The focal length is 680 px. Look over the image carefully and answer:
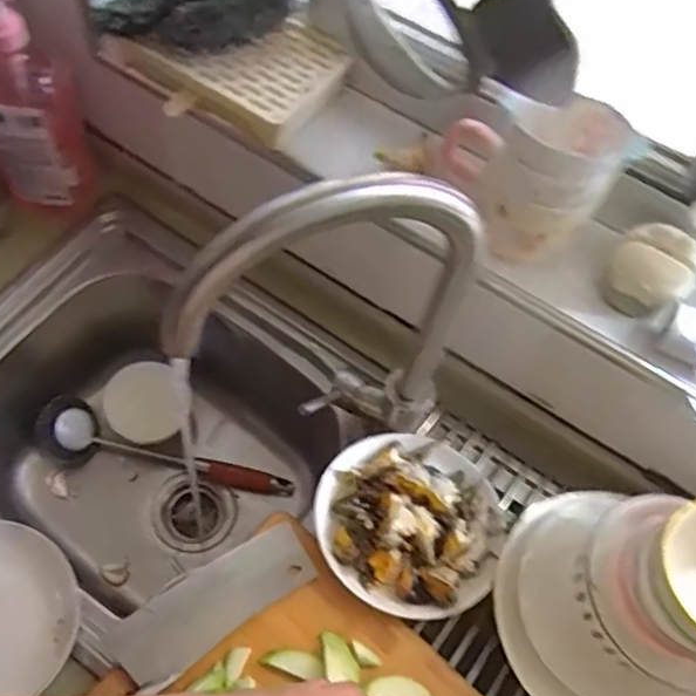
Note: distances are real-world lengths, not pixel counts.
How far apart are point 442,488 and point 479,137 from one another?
0.32 meters

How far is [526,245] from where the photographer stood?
0.60 m

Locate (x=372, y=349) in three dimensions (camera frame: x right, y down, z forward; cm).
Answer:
(2.4, 0.5, 74.7)

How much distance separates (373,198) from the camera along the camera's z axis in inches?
15.00

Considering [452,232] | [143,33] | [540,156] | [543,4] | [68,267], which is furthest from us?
[68,267]

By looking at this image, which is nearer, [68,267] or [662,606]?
[662,606]

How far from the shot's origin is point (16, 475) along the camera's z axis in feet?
2.69

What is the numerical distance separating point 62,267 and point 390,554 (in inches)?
19.94

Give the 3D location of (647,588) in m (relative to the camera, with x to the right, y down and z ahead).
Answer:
(0.230, 0.188, 0.536)

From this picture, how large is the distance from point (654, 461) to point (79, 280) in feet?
2.13

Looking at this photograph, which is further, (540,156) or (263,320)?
(263,320)

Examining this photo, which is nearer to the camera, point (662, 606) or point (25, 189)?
point (662, 606)

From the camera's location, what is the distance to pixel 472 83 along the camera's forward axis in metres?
0.55

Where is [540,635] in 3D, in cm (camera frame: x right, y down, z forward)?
(16.7, 25.2, 58.6)

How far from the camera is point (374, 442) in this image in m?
0.67

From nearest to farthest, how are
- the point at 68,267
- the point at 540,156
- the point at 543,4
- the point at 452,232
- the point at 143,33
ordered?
the point at 452,232 → the point at 543,4 → the point at 540,156 → the point at 143,33 → the point at 68,267

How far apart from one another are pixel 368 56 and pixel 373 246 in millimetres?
167

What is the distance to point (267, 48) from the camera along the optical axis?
2.277 feet

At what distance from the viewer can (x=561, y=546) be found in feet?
2.03

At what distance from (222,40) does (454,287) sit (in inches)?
13.63

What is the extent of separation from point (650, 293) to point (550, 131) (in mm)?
151

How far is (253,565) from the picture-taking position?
1.980 feet

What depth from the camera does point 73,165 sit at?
761mm
